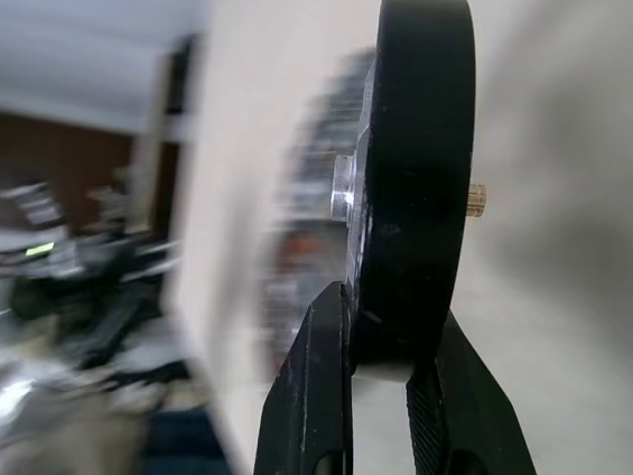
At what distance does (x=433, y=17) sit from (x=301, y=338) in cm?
5.8

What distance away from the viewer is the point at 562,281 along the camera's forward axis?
0.365 feet

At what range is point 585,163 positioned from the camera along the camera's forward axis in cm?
10.8

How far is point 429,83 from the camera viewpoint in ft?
0.213

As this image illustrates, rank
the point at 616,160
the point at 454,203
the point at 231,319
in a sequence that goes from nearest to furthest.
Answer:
the point at 454,203 → the point at 616,160 → the point at 231,319

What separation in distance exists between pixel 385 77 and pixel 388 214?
0.82 inches

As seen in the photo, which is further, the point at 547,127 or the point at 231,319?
the point at 231,319

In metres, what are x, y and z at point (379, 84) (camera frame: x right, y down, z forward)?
(0.009, -0.023, 0.065)

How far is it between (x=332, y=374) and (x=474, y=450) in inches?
0.88

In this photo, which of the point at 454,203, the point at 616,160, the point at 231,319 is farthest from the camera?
the point at 231,319

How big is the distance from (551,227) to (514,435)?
68 mm

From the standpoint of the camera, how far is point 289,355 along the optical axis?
76 millimetres

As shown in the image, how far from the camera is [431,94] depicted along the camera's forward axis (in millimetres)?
64

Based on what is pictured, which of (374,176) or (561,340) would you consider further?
(561,340)

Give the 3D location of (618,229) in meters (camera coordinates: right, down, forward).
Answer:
(0.069, -0.002, 0.099)

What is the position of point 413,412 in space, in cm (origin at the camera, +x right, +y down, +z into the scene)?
(1.7, 3.0, 7.6)

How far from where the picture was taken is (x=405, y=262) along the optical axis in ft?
0.207

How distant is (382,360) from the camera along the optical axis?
0.234 feet

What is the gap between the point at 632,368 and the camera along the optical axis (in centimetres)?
9.7

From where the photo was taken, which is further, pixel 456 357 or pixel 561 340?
pixel 561 340

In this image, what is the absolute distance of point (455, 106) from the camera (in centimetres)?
6.3

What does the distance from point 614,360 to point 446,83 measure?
0.259 feet

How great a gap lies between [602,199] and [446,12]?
2.50 inches
